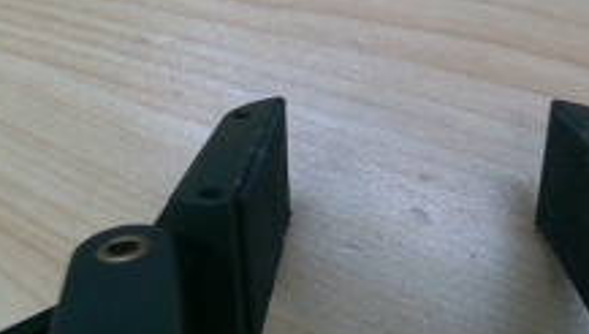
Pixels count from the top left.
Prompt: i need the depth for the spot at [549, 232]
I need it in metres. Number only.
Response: 0.104

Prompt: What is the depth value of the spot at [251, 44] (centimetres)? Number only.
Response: 13.1

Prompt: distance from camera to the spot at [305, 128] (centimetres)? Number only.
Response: 12.1

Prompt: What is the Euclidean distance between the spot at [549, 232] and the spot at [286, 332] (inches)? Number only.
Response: 2.0

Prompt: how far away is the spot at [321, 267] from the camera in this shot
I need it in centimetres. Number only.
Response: 10.7

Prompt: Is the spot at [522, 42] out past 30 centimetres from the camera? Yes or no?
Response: No

